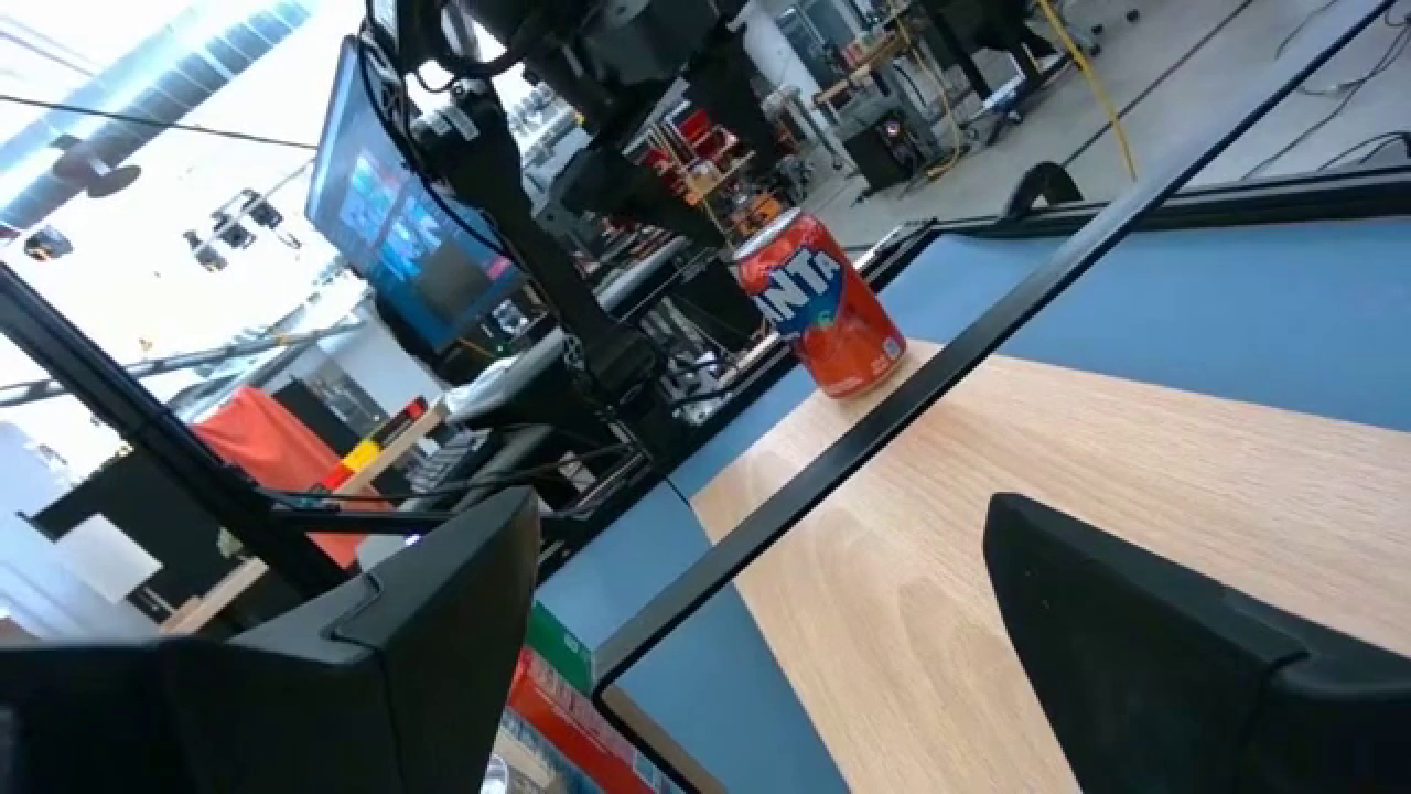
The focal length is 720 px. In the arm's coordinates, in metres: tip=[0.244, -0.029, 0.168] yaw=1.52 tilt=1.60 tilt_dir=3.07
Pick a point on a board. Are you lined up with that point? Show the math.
Board: pixel (882, 541)
Spot straight below the gripper: (793, 531)
Offset right in the picture ≈ -0.016 m (as if seen from straight overhead; perspective puts the point's pixel right of the landing spot)
Offset up in the picture ≈ 0.175 m
Picture right, in the arm's axes = (cos(yaw), sin(yaw)) = (cos(1.52), sin(1.52)) = (0.051, 0.999)
Picture up, in the arm's axes = (-sin(yaw), cos(yaw)) = (-0.999, 0.051)
Move = offset right · picture right + offset up · picture up = -0.016 · (0.051, 0.999) + 0.175 · (-0.999, 0.051) = (-0.176, -0.007) m
Goal = tip + move = (0.244, -0.029) + (-0.176, -0.007) = (0.068, -0.036) m
Distance to move = √((-0.176)² + (-0.007)²) = 0.176 m
Lined up (within 0.02 m)? 0.176 ≥ 0.02, so no
